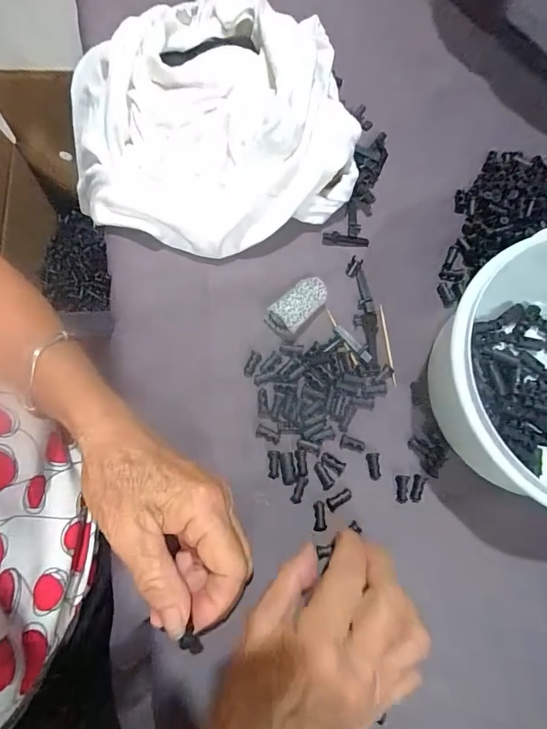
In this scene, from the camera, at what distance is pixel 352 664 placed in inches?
7.36

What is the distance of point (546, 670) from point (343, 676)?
24.4 cm

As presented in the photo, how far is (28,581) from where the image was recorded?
0.258 m

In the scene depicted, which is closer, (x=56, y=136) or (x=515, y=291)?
(x=515, y=291)

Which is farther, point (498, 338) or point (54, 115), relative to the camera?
point (54, 115)

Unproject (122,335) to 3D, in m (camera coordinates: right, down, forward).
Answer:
(-0.108, -0.021, 0.295)

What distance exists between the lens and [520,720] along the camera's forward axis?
0.294 meters

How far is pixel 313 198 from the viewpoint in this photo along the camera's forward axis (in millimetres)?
304

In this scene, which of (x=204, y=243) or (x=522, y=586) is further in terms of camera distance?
(x=522, y=586)

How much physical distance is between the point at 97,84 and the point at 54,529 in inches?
13.15

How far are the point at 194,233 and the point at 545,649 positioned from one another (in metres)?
0.426

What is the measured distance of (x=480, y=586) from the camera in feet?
1.218

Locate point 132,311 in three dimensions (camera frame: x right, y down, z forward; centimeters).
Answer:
(-10.2, -3.8, 29.9)

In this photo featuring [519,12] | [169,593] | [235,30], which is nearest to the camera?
[169,593]

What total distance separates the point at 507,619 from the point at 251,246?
1.249 feet

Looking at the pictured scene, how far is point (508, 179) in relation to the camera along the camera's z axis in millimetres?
318

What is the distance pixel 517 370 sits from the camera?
277mm

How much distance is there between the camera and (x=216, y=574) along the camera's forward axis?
0.212m

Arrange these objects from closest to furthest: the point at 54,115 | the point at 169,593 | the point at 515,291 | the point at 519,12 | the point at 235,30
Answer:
the point at 169,593, the point at 515,291, the point at 235,30, the point at 519,12, the point at 54,115

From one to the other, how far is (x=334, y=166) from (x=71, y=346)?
21.9 centimetres

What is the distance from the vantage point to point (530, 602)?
0.351 m

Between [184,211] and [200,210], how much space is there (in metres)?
0.011

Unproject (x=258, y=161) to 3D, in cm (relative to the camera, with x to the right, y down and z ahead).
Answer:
(-1.0, -13.8, 28.2)
